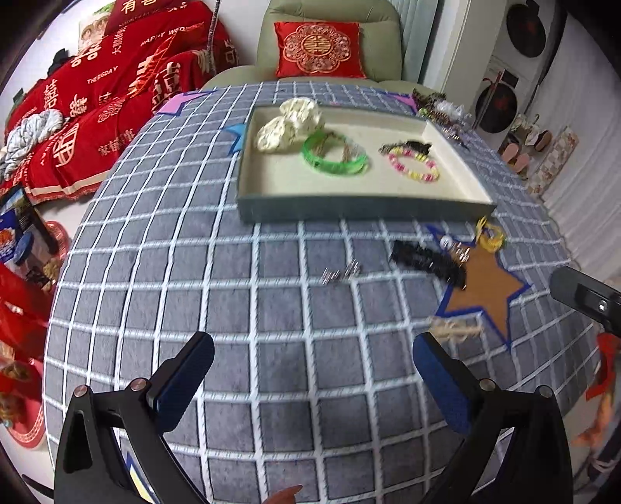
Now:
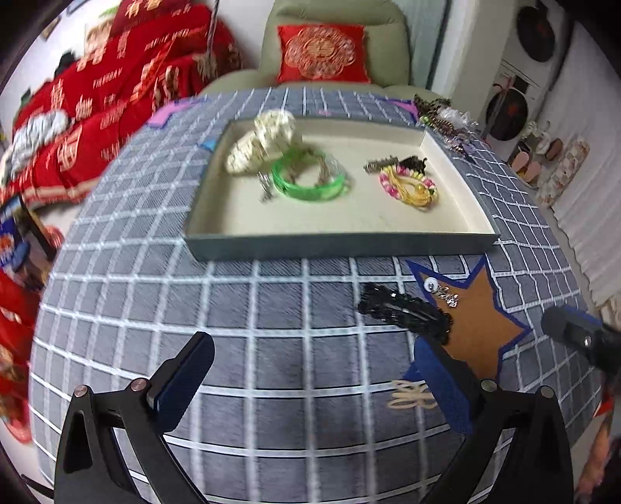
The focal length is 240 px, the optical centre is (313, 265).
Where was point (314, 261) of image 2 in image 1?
[351, 222]
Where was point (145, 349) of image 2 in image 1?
[193, 308]
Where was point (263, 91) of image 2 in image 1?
[271, 84]
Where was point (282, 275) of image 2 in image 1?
[325, 232]
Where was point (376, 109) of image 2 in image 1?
[378, 101]
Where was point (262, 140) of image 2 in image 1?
[294, 122]
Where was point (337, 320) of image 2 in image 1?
[376, 269]
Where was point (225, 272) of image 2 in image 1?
[272, 231]
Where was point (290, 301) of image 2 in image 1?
[335, 253]
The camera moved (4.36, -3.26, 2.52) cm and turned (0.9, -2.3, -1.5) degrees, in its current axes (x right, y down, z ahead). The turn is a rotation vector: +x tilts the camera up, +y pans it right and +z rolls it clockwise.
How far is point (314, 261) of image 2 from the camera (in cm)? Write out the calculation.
In image 1: (351, 222)
Lens distortion: small
Corrected for the turn = (351, 222) rotated by (-0.9, 2.3, 1.5) degrees = (362, 227)
Disparity in x = 362 - 314 = 48 px
Pixels from centre = 362 - 313 = 49 px
Depth = (focal length * move right - pixels from centre * move ahead) / disparity = (240 * 4.36 - 49 * 2.52) / 48 = (1046.4 - 123.48) / 48 = 922.92 / 48 = 19.2 cm
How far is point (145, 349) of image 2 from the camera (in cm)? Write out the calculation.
In image 1: (193, 308)
Lens distortion: too large to triangulate
Estimated depth: about 14.4 cm
